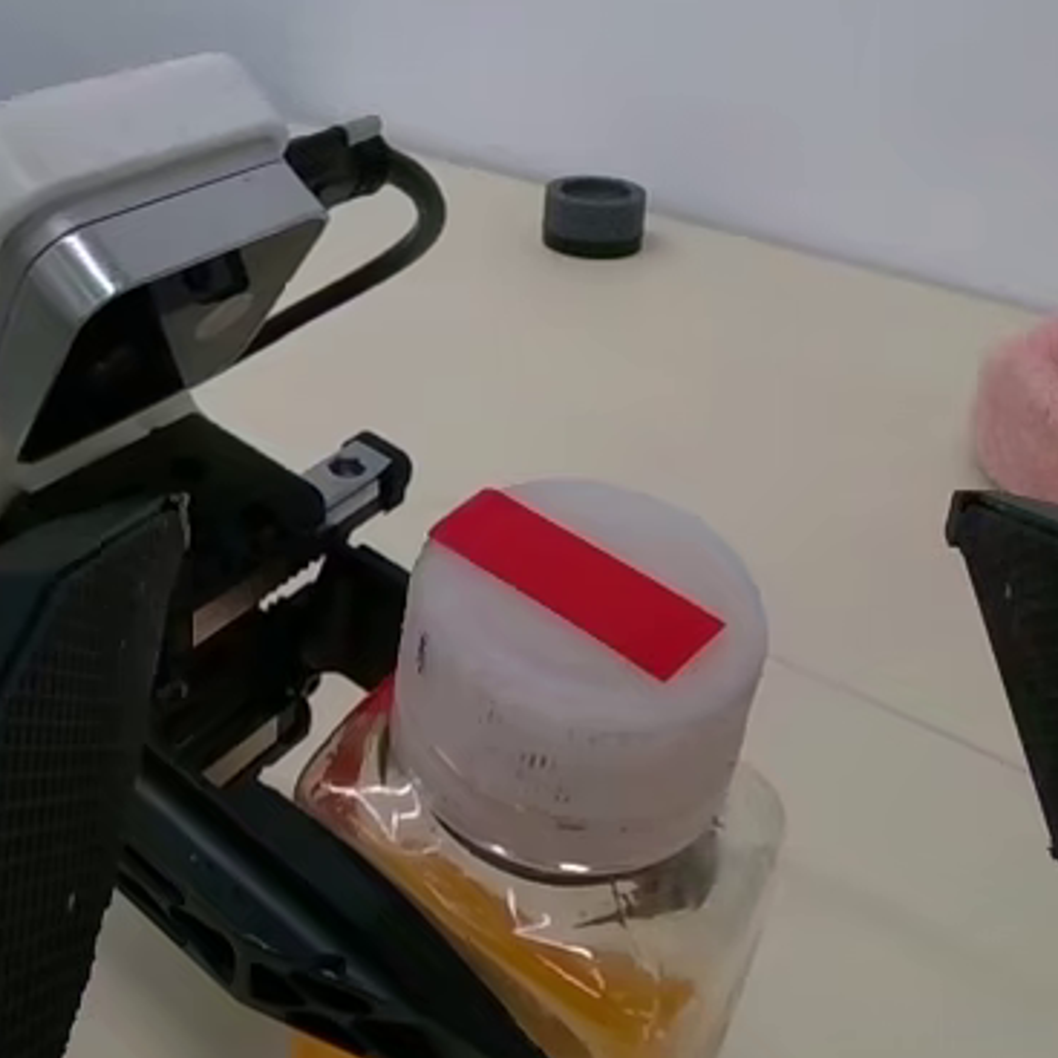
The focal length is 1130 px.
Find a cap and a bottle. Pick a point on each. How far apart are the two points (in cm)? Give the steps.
Cap: at (580, 644), depth ~ 11.9 cm
Bottle: at (543, 782), depth ~ 11.8 cm
Offset across the image ~ 1.5 cm
Depth offset = 11.9 - 11.8 = 0.1 cm
Distance = sqrt(offset across the image**2 + depth offset**2) = sqrt(1.5**2 + 0.1**2) = 1.5 cm
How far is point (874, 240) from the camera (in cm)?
68.8
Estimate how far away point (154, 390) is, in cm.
16.6
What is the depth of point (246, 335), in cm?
16.8
